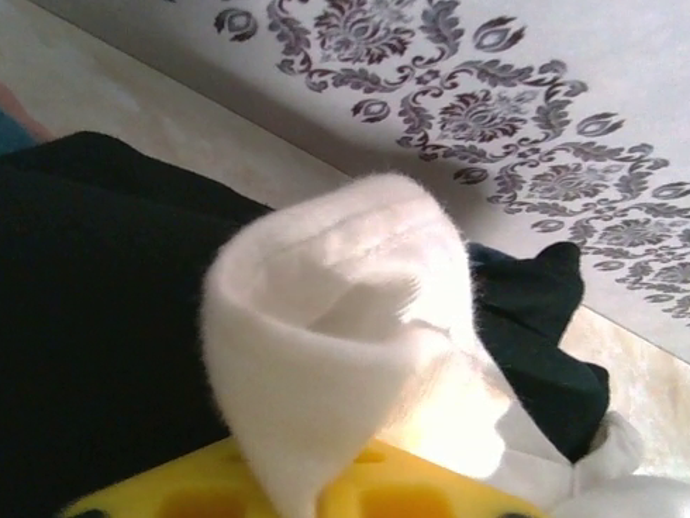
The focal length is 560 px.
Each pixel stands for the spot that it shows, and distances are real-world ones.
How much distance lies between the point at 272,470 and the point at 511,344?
0.364ft

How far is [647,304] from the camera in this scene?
0.357m

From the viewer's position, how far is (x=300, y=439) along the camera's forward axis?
0.225 ft

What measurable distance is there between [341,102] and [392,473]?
6.24 inches

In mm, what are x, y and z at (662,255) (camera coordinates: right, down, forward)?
(161, -2, 293)

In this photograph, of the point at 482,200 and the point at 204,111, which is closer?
the point at 204,111

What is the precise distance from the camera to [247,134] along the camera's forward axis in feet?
0.732

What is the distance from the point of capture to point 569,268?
0.631ft

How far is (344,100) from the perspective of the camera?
20.6 cm

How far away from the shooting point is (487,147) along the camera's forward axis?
0.223 meters

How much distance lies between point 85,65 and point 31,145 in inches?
1.53

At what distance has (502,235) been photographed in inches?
11.53

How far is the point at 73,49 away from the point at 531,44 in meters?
0.150

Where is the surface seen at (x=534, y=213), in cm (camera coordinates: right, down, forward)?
(8.9, -2.2, 26.9)

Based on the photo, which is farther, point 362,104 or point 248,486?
point 362,104

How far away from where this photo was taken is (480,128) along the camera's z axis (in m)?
0.213

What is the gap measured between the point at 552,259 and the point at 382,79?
85mm

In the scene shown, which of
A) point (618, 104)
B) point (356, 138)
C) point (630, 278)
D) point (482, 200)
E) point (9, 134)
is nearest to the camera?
point (9, 134)

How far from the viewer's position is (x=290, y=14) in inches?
6.67

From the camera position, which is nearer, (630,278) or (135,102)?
(135,102)

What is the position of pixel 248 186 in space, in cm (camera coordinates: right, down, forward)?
(-3.9, -2.9, 22.0)

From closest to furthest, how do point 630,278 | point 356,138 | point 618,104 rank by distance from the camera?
point 618,104
point 356,138
point 630,278

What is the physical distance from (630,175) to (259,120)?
15.1 centimetres
